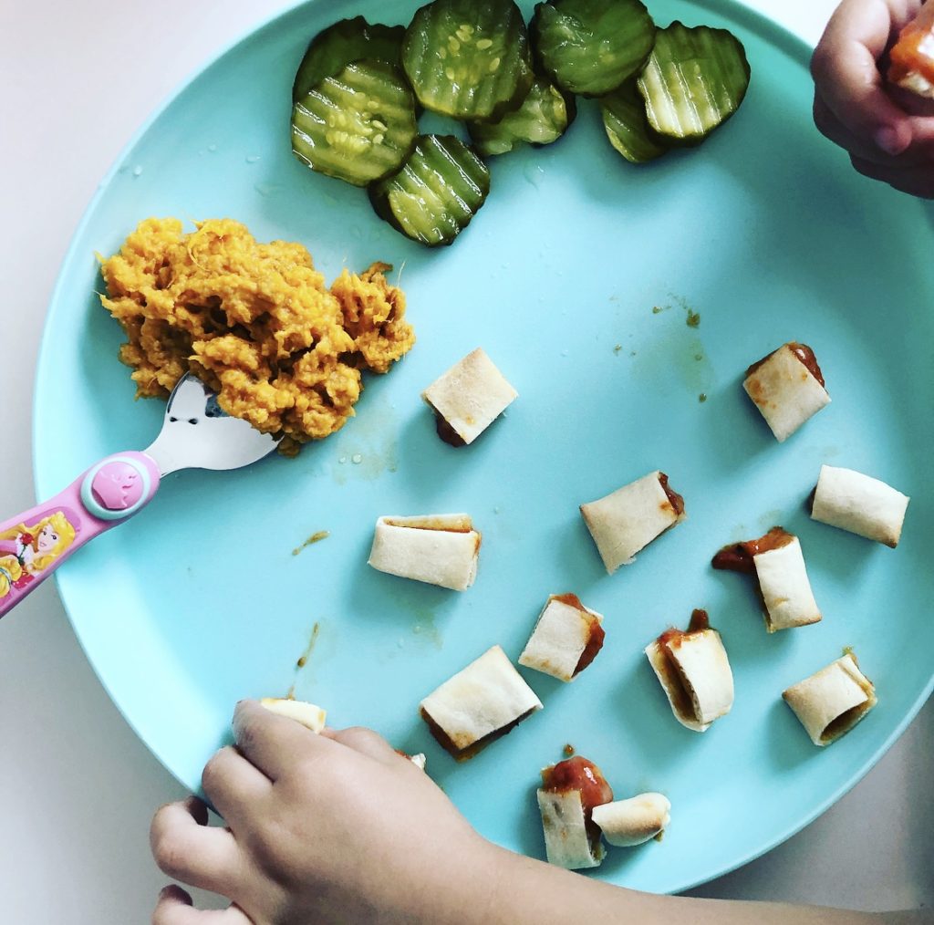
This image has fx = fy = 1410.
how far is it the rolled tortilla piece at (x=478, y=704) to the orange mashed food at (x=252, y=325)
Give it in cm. I'd say 10.4 cm.
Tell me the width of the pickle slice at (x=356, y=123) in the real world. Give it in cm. Around 3.1 cm across.
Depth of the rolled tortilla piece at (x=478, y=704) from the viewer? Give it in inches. The rolled tortilla piece at (x=478, y=704) sits about 13.2 in away.
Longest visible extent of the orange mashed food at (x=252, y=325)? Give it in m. It's 0.069 m long.
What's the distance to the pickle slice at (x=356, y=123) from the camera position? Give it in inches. I'd say 13.1 in.
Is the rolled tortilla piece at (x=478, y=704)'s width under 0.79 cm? no
